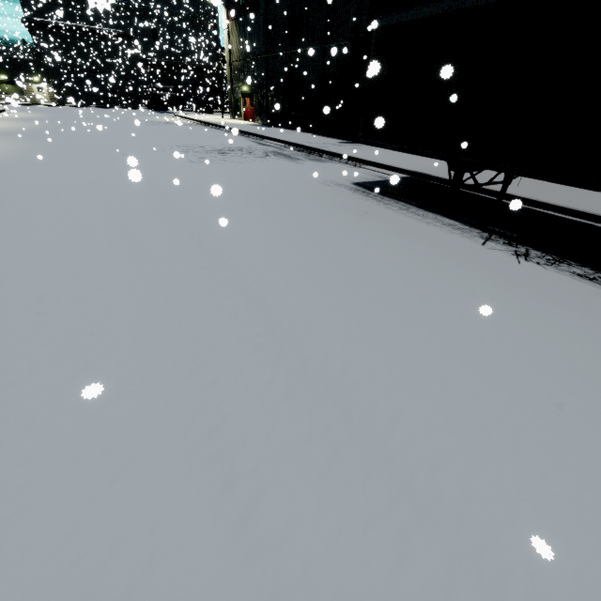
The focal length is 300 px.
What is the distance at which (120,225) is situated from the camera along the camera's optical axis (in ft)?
18.6

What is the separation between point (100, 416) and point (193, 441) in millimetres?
803

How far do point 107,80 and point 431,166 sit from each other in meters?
54.6

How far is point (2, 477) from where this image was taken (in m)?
1.94

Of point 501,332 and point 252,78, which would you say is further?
point 252,78

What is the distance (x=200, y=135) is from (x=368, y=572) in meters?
22.9

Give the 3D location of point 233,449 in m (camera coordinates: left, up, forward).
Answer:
(0.48, -1.07, 2.16)

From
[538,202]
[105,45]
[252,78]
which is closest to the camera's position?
[538,202]

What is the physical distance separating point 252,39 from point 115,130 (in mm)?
15293

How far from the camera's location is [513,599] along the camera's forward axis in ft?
5.16

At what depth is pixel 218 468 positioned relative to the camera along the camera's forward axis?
205 cm

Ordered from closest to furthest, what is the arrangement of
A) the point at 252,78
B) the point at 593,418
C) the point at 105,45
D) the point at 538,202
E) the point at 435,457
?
the point at 435,457 → the point at 593,418 → the point at 538,202 → the point at 252,78 → the point at 105,45

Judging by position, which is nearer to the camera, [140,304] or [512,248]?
[140,304]

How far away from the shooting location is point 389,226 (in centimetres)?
640

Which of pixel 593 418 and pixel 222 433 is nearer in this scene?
pixel 222 433

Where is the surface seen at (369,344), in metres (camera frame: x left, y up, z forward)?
(-0.74, -0.47, 3.21)

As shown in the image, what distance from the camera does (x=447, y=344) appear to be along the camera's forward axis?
326 cm

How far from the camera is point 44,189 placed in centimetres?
753

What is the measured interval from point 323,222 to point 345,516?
551cm

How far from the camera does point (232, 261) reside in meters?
4.66

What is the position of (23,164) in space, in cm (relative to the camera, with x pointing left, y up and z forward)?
(899, 441, 977)

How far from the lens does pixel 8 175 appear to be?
855cm

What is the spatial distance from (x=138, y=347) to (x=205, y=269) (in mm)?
1727
